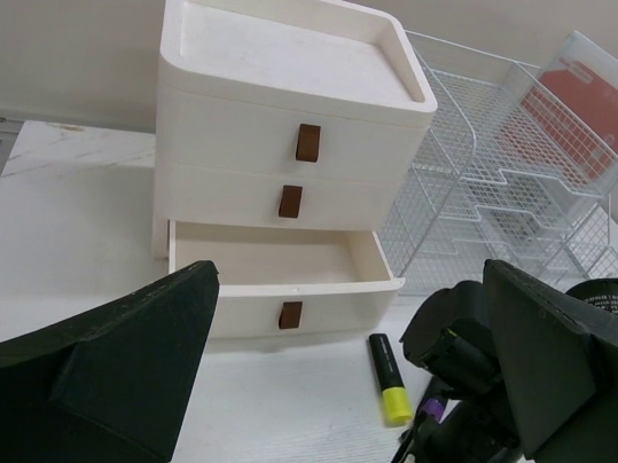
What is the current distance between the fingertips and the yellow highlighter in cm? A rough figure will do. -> 37 centimetres.
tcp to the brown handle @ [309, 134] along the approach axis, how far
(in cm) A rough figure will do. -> 25 centimetres.
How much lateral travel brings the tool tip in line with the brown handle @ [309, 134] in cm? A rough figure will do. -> 5 centimetres left.
